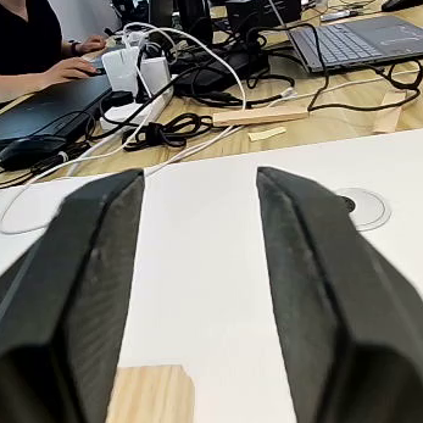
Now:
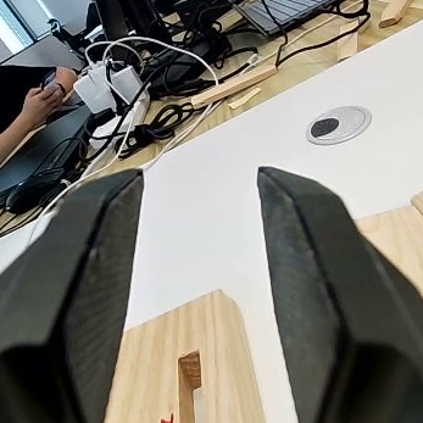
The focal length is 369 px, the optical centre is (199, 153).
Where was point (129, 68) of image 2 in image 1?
[162, 59]
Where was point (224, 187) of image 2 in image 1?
[219, 231]
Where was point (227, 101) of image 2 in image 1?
[248, 130]
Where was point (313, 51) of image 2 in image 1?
[351, 112]
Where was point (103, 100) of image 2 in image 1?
[125, 82]
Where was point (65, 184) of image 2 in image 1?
[62, 157]
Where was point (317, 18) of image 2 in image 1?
[364, 72]
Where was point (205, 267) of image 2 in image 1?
[174, 319]
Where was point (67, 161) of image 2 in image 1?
[71, 132]
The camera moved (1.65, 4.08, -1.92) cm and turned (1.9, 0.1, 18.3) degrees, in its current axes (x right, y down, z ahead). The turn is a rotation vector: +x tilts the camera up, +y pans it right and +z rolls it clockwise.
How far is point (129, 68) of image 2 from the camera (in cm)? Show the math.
In image 1: (162, 59)
Lens distortion: small
With the camera's turn undone = (162, 59) rotated by (-1.9, -0.1, -18.3) degrees = (136, 88)
Parallax in y = 88 - 68 = 20 px
Pixels from centre = 88 - 153 = -65 px
Depth = (focal length * move down - pixels from centre * move ahead) / parallax = (369 * 4.08 - (-65) * (-1.92)) / 20 = (1505.52 - 124.8) / 20 = 1380.72 / 20 = 69.0 cm
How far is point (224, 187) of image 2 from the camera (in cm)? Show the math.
In image 1: (219, 231)
Lens distortion: small
With the camera's turn undone = (219, 231) rotated by (-1.9, -0.1, -18.3) degrees = (244, 233)
Parallax in y = 233 - 187 = 46 px
Pixels from centre = 233 - 153 = 80 px
Depth = (focal length * move down - pixels from centre * move ahead) / parallax = (369 * 4.08 - 80 * (-1.92)) / 46 = (1505.52 - (-153.6)) / 46 = 1659.12 / 46 = 36.1 cm
